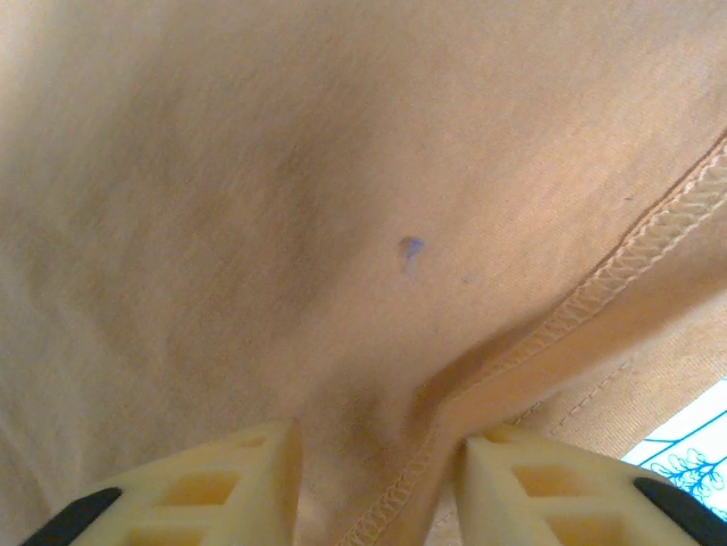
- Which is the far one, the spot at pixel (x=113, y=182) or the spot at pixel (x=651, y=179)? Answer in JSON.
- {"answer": "spot at pixel (x=113, y=182)"}
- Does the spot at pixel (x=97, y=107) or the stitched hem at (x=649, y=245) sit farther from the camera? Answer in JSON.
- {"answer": "spot at pixel (x=97, y=107)"}
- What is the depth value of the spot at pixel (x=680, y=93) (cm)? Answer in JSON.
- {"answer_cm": 8.4}
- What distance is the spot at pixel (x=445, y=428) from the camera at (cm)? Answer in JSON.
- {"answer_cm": 9.7}
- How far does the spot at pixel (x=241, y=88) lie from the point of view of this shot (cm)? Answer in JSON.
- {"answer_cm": 10.3}
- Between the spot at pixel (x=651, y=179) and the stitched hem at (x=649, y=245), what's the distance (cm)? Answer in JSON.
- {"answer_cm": 1.3}
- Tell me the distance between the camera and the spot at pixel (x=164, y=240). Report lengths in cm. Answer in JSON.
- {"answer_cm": 11.2}
